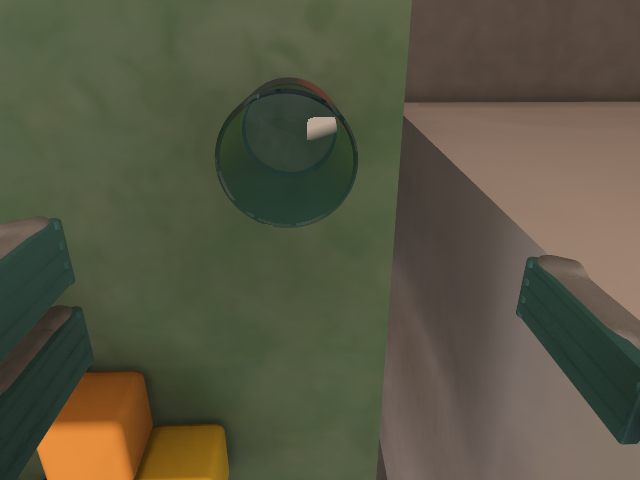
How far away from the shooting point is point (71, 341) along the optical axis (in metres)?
0.12

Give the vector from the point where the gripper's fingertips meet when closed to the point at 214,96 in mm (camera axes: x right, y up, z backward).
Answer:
(-51, 89, -121)

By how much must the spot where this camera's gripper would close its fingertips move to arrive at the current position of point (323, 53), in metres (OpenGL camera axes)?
(0.006, 0.109, -0.114)

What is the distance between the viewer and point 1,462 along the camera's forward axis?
0.315ft

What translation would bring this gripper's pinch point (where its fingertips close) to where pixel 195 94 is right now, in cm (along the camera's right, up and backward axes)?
(-6.1, 9.0, -12.0)

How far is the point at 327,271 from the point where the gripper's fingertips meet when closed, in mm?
168

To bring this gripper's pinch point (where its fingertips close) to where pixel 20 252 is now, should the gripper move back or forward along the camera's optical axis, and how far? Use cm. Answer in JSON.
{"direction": "back", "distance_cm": 2.8}

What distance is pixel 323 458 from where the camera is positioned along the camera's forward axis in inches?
14.53

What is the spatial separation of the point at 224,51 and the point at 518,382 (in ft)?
1.24

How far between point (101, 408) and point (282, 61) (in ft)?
0.75

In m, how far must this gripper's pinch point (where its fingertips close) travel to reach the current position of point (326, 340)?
0.20

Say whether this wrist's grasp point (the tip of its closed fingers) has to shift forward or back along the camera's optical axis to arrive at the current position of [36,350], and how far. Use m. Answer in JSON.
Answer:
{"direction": "back", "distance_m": 0.019}

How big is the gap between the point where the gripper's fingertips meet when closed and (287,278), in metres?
0.17

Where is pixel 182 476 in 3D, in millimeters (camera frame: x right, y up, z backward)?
(-87, -150, -305)

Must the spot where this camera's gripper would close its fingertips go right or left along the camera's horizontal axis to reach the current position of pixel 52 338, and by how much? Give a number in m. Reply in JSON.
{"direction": "left", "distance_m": 0.061}

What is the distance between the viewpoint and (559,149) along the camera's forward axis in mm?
685

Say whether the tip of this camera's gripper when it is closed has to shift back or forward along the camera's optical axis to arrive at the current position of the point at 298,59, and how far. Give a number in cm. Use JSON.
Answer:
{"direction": "forward", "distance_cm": 11.5}

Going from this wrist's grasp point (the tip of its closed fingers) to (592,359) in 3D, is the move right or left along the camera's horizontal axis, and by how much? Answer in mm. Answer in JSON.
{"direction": "right", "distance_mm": 63}

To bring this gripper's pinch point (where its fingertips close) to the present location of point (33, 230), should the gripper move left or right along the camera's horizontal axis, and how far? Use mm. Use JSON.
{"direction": "left", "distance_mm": 62}

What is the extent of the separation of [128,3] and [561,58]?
3.399 ft
